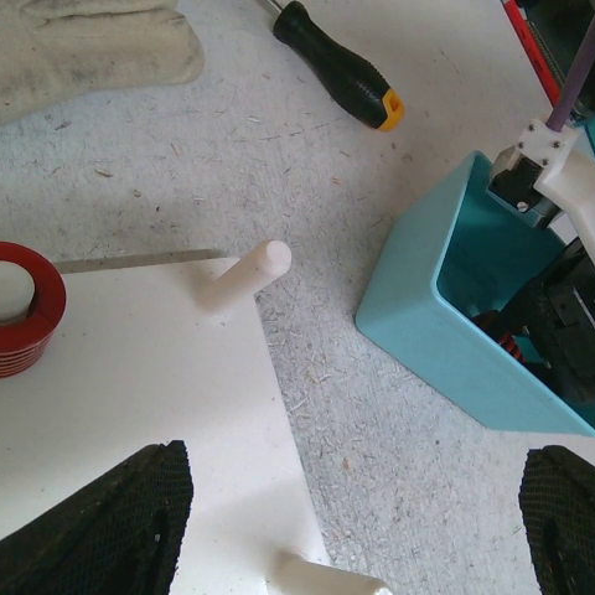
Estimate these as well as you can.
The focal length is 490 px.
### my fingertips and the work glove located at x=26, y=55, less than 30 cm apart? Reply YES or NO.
YES

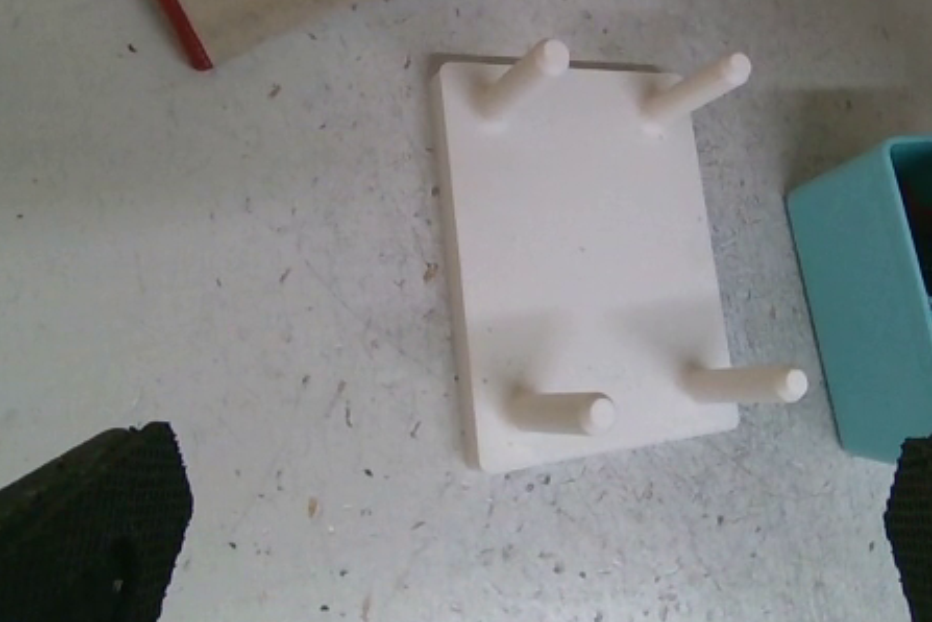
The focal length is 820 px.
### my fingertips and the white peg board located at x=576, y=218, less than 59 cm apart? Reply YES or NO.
YES

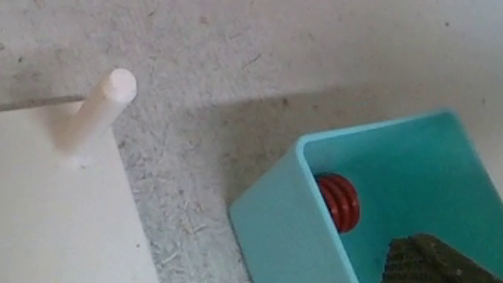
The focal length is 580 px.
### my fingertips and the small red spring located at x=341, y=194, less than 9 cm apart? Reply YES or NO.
NO

